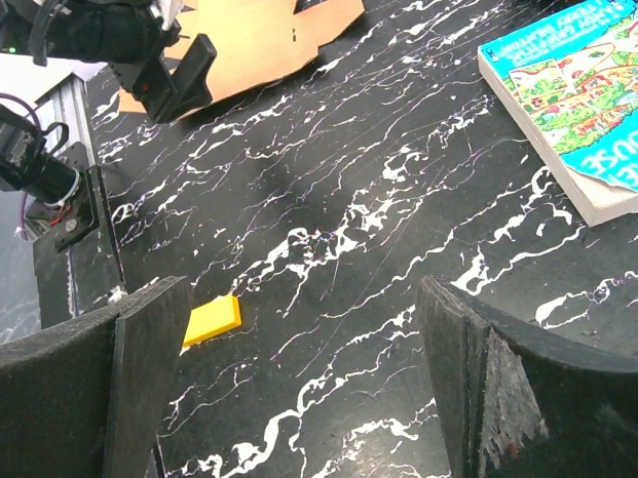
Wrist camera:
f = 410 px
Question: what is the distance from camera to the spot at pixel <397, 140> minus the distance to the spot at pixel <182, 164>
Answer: About -0.116 metres.

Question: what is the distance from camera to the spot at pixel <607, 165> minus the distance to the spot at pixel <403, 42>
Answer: About -0.177 metres.

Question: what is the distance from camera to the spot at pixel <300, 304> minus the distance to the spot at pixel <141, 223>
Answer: About -0.136 metres.

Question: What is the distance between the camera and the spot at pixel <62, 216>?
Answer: About 0.569 metres.

